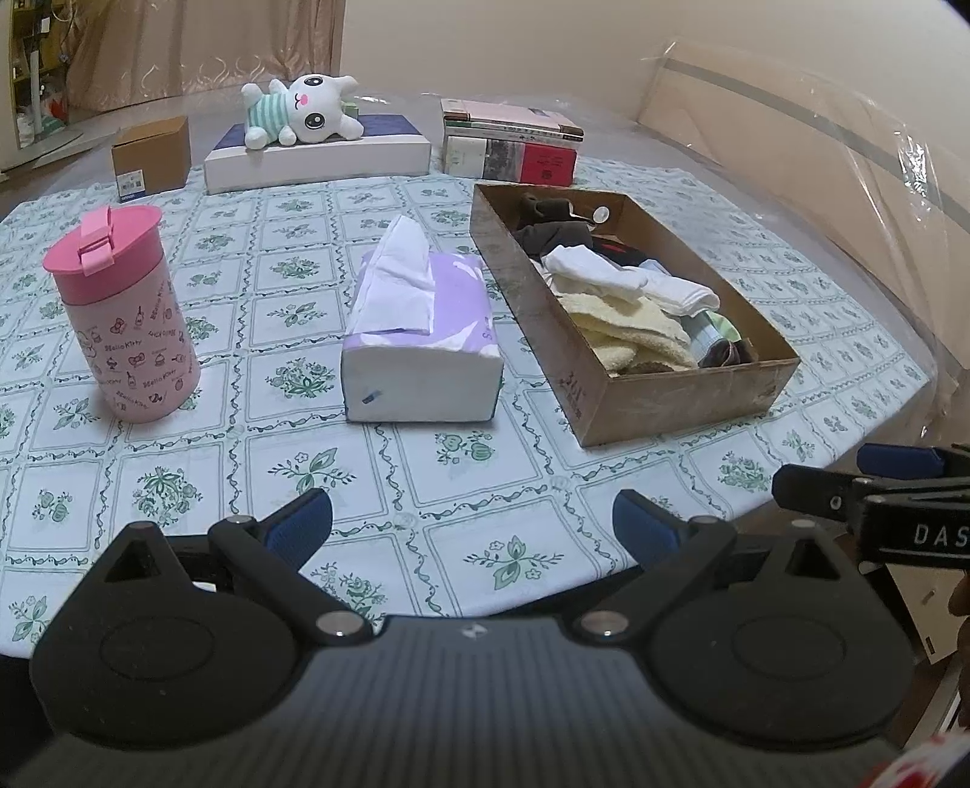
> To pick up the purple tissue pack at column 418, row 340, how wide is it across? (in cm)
9.2cm
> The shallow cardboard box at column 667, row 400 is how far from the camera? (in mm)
296mm
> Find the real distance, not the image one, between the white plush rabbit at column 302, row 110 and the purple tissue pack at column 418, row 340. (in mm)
522mm
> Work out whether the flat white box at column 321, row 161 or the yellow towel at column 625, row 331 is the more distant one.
The flat white box
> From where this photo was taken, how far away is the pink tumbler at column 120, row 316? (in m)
0.218m
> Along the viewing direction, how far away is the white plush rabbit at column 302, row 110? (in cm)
54.5cm
